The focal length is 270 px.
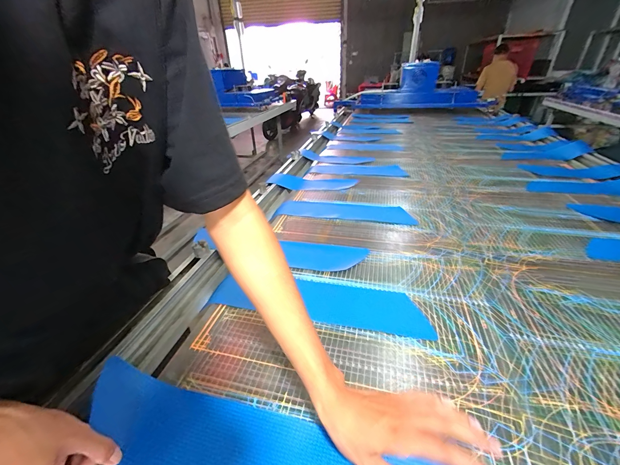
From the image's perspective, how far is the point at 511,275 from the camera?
61.4 cm

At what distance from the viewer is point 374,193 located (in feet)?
3.23

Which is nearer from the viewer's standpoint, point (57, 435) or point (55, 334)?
point (57, 435)

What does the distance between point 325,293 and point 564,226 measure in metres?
0.78

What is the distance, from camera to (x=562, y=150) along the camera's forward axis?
4.637 ft

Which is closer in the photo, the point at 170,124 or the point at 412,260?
the point at 170,124

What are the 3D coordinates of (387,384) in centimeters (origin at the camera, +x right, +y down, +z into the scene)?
(11.9, 23.2, 41.2)

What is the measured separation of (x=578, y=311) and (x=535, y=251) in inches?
8.20

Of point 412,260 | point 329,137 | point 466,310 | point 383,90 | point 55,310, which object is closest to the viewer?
point 55,310

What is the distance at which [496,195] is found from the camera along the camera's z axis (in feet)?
3.25

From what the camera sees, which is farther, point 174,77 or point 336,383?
point 336,383

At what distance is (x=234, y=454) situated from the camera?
34.2cm

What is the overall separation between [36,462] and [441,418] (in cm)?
43.7

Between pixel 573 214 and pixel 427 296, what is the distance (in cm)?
70.9

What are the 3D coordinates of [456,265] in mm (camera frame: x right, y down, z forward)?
(348, 79, 643)

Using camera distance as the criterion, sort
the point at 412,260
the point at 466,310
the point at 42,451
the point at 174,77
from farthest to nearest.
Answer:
the point at 412,260 → the point at 466,310 → the point at 42,451 → the point at 174,77

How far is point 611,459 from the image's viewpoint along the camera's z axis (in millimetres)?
329

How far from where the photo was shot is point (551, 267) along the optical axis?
2.090 ft

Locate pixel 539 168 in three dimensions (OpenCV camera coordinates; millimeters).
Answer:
(1102, -306, 1293)

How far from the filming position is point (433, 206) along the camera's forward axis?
883mm

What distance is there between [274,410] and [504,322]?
436 millimetres

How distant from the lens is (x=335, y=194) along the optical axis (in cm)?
101.7

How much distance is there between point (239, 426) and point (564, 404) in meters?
0.46
